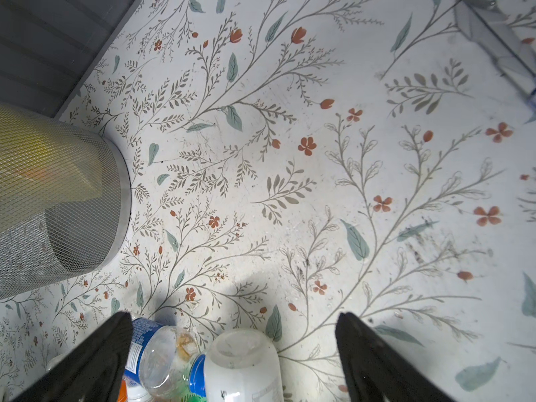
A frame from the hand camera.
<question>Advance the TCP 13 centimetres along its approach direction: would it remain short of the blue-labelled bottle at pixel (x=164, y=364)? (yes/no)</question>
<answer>no</answer>
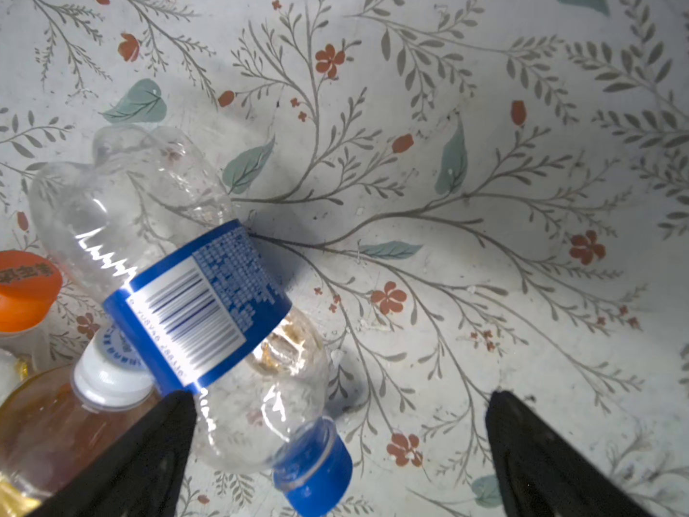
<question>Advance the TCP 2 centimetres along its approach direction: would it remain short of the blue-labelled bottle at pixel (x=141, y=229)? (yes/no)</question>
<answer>yes</answer>
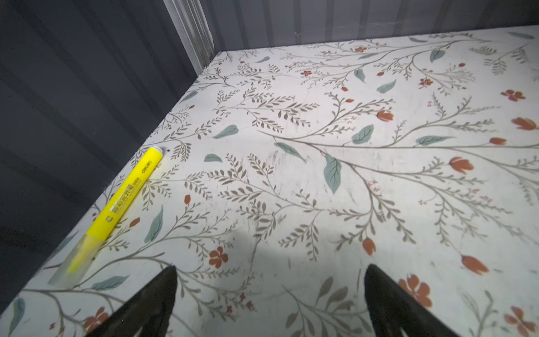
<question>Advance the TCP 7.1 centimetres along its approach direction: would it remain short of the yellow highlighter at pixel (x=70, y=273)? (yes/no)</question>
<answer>no</answer>
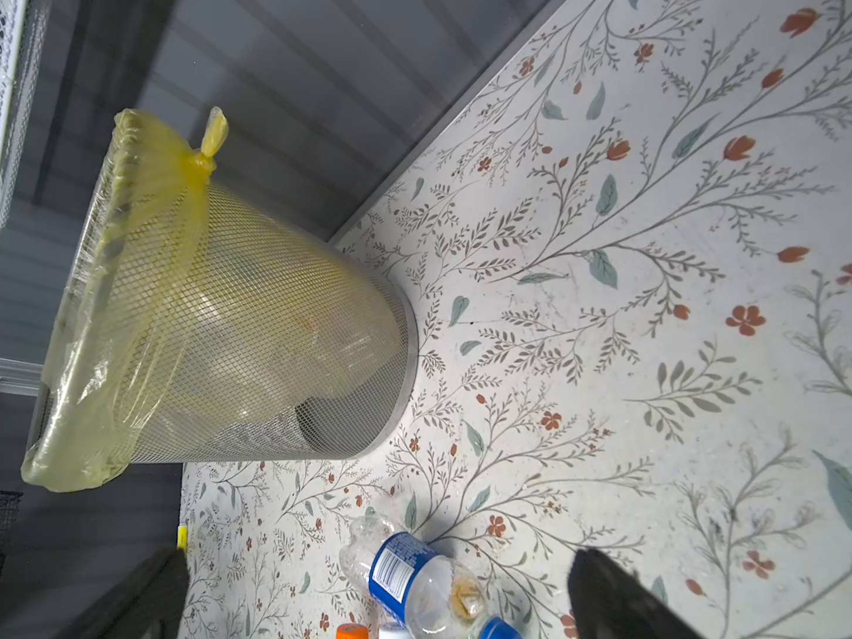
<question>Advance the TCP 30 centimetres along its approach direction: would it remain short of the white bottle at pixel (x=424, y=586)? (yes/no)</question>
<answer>no</answer>
